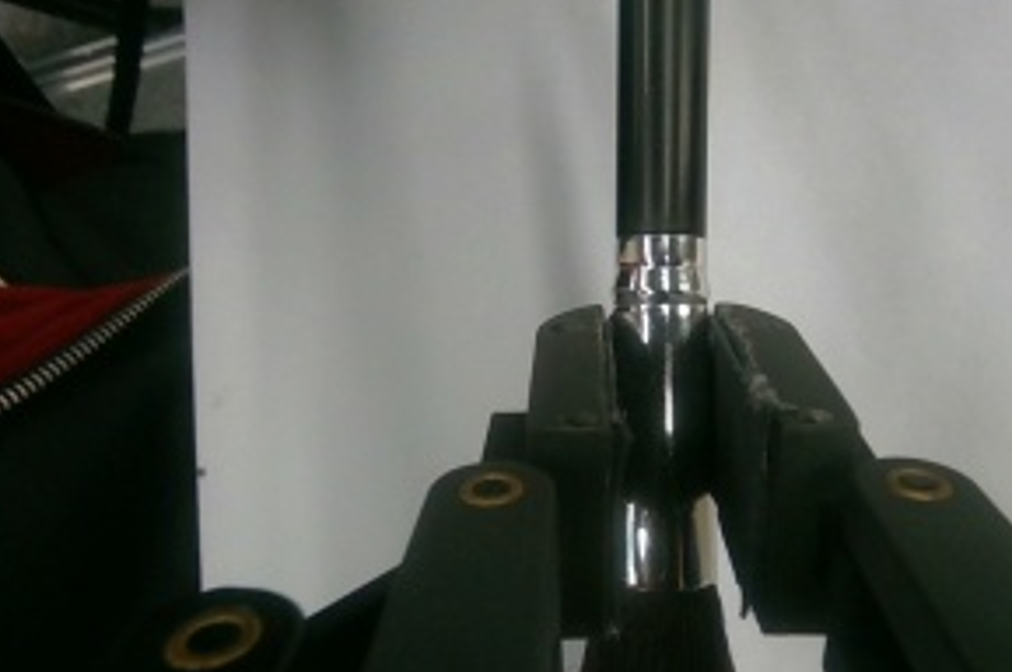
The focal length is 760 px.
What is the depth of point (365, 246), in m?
0.217
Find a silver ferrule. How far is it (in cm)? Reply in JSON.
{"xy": [660, 316], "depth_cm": 8.8}
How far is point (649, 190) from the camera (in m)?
0.089
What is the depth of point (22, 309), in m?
0.209
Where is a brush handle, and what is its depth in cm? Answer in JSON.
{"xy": [674, 89], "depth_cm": 8.9}
